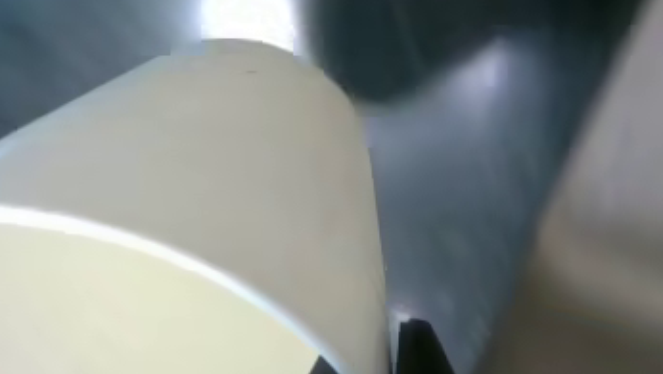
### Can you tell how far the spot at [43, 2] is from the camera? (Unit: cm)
20.9 cm.

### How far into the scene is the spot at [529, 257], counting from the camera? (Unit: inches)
8.2 in.

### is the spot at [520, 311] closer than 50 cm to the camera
Yep.

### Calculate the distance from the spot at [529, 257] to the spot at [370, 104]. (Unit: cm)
7.4 cm.

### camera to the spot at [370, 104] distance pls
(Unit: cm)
19.4 cm.

